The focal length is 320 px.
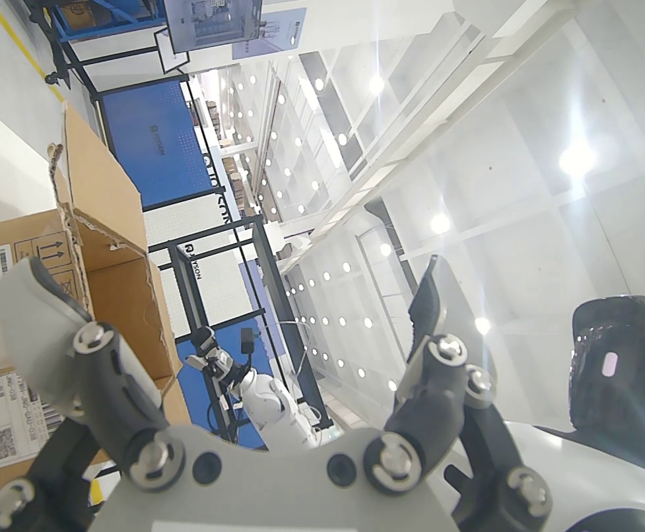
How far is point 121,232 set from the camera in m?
0.41

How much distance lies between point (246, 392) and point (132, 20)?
3.51 m

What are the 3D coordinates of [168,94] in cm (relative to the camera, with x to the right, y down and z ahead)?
(-180.3, -203.0, 338.0)

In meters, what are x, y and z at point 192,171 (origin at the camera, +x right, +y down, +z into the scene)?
(-1.437, -1.052, 3.300)

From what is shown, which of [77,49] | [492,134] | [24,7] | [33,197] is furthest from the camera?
[492,134]

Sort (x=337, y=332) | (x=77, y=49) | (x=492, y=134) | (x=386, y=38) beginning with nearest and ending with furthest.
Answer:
(x=77, y=49), (x=386, y=38), (x=492, y=134), (x=337, y=332)

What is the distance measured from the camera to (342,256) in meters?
6.78

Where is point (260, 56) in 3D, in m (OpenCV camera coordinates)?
(-0.736, -2.563, 3.607)

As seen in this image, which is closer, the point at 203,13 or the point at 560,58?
the point at 203,13

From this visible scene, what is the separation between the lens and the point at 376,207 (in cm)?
660.6

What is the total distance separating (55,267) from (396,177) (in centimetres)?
647.3

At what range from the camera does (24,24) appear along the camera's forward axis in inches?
72.42

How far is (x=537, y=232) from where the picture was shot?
204.48 inches

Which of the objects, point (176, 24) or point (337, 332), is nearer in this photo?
point (176, 24)

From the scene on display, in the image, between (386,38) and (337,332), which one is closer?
(386,38)

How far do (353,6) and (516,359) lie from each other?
19.060ft

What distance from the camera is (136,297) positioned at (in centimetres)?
53.1

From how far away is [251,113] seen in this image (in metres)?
5.44

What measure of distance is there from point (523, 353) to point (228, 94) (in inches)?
261.70

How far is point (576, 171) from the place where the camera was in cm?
481.6

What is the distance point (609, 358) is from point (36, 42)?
3.63 metres

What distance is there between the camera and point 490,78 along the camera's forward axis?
4898mm

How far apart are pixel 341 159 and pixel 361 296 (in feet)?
8.97
